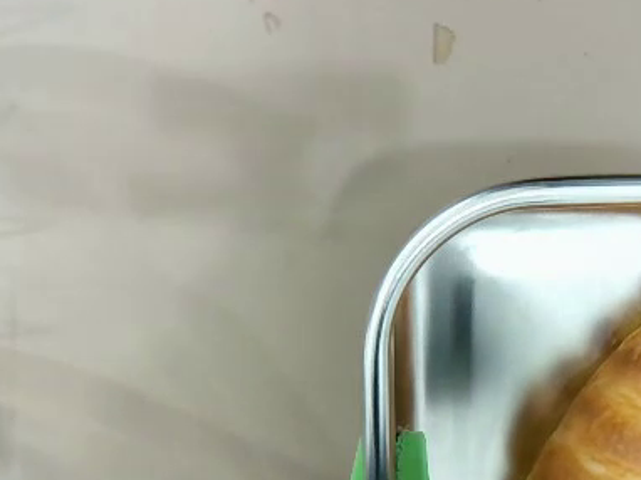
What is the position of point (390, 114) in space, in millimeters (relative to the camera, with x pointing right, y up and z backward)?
(21, 39, -187)

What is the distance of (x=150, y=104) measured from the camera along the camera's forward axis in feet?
0.638

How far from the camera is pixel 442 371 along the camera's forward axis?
6.77 inches

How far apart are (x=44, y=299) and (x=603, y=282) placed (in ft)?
0.617

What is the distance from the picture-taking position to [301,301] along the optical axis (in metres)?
0.196

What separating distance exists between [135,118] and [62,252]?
0.177 feet

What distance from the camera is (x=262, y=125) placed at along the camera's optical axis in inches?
7.53

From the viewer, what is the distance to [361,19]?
18.4cm

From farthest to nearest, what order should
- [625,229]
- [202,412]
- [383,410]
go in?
[202,412] > [625,229] > [383,410]

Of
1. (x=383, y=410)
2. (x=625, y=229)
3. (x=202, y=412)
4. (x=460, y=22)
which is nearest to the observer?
(x=383, y=410)

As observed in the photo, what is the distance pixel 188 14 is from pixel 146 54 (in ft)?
0.063

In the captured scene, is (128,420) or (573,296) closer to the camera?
(573,296)

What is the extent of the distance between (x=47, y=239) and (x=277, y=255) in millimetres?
85

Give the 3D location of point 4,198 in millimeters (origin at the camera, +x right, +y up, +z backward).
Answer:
(-117, 17, -204)

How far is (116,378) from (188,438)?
1.33 inches

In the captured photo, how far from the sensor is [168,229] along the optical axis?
19.8 cm

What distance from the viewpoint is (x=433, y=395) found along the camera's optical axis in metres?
0.173

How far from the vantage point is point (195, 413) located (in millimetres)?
205

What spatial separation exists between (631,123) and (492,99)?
4.7 centimetres

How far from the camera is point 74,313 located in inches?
8.10

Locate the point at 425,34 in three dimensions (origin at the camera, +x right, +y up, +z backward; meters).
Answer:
(0.032, 0.065, -0.182)

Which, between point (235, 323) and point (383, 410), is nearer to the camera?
point (383, 410)
